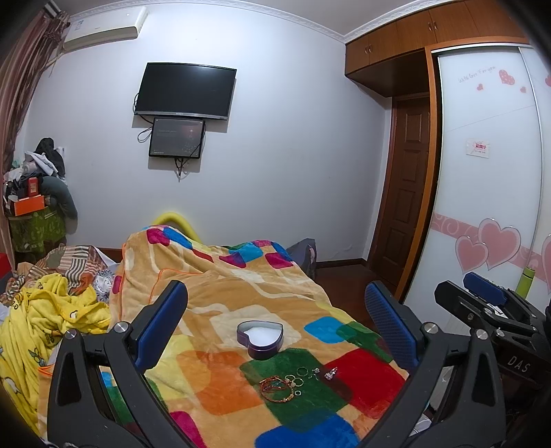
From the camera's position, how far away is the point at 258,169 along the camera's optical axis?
166.4 centimetres

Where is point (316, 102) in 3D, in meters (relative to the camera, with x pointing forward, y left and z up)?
(1.673, -0.373, 1.097)

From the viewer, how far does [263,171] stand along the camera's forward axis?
168.6 cm

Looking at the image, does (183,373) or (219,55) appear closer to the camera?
(183,373)

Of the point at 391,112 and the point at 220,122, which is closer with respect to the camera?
the point at 220,122

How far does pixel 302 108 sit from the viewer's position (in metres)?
1.645

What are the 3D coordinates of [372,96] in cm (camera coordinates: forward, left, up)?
(185.9, -107.3, 140.3)

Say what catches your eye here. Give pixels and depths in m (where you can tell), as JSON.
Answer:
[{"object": "purple heart-shaped box", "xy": [261, 340], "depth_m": 0.393}, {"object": "yellow garment", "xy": [44, 317]}, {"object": "red-orange beaded bracelet", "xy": [276, 389]}, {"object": "colourful blanket", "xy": [220, 296], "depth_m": 0.524}, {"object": "sliding wardrobe door", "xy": [482, 172]}]

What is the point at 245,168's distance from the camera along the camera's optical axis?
162.7 cm

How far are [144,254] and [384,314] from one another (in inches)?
32.00

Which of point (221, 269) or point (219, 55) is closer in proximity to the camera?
point (221, 269)

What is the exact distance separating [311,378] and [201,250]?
2.408 feet

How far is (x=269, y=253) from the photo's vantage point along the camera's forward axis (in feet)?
3.303

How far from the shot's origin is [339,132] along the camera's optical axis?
183.6cm

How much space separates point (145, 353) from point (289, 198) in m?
1.800

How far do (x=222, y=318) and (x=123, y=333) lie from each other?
0.452m

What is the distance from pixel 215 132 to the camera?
1.463 metres

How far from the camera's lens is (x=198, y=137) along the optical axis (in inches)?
53.56
